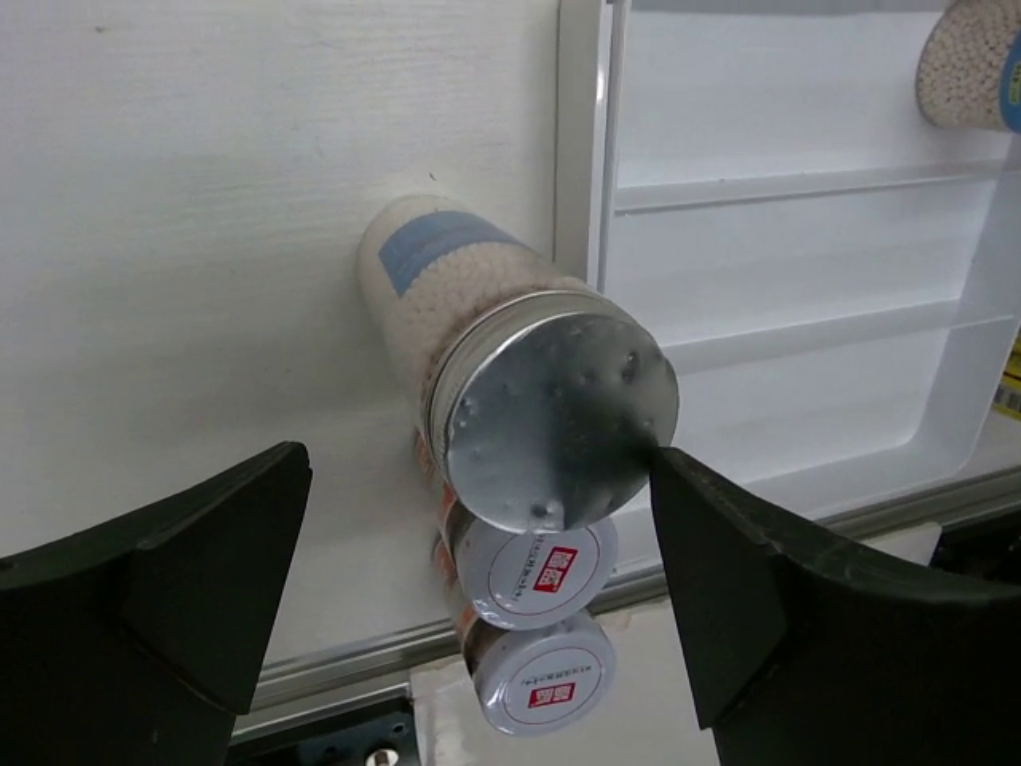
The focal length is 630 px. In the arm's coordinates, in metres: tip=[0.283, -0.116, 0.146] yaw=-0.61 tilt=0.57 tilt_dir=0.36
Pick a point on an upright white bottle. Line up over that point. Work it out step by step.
Upright white bottle: pixel (543, 418)
Going straight down, the gripper lands at: (476, 459)
Offset right in the picture: about 0.011 m
Offset up in the picture: about 0.015 m
Picture right, in the arm's axes = (cos(yaw), sin(yaw)) = (cos(-0.61), sin(-0.61)) = (0.820, -0.573)
Picture up, in the arm's axes = (-sin(yaw), cos(yaw)) = (0.573, 0.820)
Move = offset right * picture right + offset up * picture up = 0.011 * (0.820, -0.573) + 0.015 * (0.573, 0.820) = (0.018, 0.006) m
Goal = tip + move = (0.283, -0.116) + (0.018, 0.006) = (0.301, -0.110) m
Length of the move = sqrt(0.018^2 + 0.006^2) = 0.019 m
Already lined up (within 0.02 m)? 0.019 < 0.02, so yes
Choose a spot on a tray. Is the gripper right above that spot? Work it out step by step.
Tray: pixel (766, 272)
Going straight down, the gripper lands at: (476, 459)
Offset right in the picture: about 0.195 m
Offset up in the picture: about 0.001 m
Picture right, in the arm's axes = (cos(yaw), sin(yaw)) = (cos(-0.61), sin(-0.61)) = (0.820, -0.573)
Picture up, in the arm's axes = (-sin(yaw), cos(yaw)) = (0.573, 0.820)
Move = offset right * picture right + offset up * picture up = 0.195 * (0.820, -0.573) + 0.001 * (0.573, 0.820) = (0.160, -0.111) m
Goal = tip + move = (0.283, -0.116) + (0.160, -0.111) = (0.443, -0.227) m
Length of the move = sqrt(0.160^2 + (-0.111)^2) = 0.195 m
Lined up (within 0.02 m)? 0.195 >= 0.02, so no
